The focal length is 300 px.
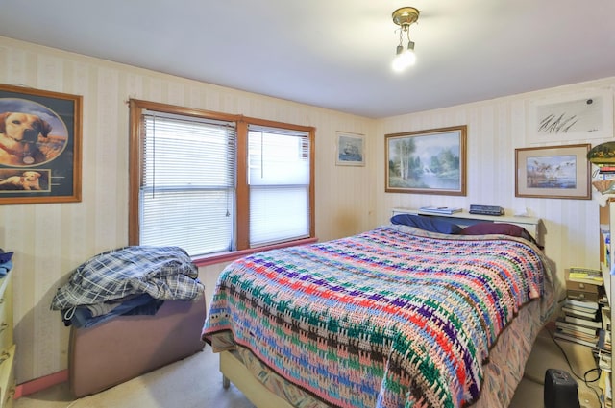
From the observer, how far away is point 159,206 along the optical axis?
8.66 ft

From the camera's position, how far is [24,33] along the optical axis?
190cm

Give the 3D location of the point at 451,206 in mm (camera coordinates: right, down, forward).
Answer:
(1754, 35, 3691)

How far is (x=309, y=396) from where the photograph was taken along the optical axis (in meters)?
1.41

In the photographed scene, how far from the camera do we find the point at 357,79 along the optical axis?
106 inches

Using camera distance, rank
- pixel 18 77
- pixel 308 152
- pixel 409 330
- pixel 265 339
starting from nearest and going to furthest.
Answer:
pixel 409 330 → pixel 265 339 → pixel 18 77 → pixel 308 152

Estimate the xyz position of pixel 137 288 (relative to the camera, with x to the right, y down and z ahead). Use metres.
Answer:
(-1.14, 0.57, 2.03)

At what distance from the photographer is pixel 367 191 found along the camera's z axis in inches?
173

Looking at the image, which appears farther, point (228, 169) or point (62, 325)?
point (228, 169)

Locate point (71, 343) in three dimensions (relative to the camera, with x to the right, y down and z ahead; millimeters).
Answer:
(-1583, 935, 2029)

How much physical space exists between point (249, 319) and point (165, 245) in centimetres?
134

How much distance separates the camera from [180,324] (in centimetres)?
236

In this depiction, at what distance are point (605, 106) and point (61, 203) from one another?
4504 mm

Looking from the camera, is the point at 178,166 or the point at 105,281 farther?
the point at 178,166

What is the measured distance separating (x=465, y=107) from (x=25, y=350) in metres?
4.55

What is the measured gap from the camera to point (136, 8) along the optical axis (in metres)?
1.62

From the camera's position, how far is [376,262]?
2.12 m

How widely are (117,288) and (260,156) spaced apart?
1.83 meters

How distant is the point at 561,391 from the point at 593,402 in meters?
0.45

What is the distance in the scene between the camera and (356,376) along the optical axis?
1.25 metres

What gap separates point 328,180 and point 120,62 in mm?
2462

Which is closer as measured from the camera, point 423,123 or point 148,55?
point 148,55

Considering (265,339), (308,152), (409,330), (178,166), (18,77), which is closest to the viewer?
(409,330)
